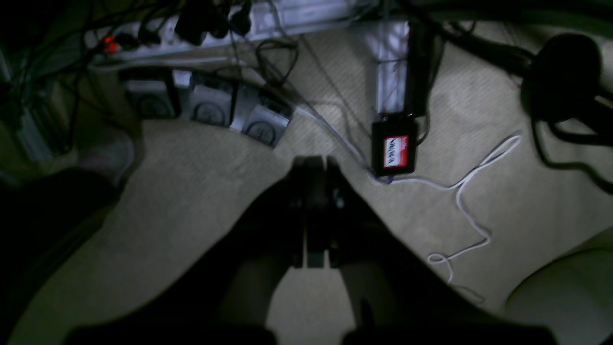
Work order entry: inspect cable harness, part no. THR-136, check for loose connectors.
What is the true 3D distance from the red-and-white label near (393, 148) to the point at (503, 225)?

600 millimetres

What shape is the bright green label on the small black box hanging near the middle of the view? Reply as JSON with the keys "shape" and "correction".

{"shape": "rectangular", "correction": "The label is red and white, not bright green."}

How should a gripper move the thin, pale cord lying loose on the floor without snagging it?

Lift it gently, without yanking.

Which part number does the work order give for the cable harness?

THR-136

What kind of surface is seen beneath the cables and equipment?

It is a plain, greyish, dimly lit surface.

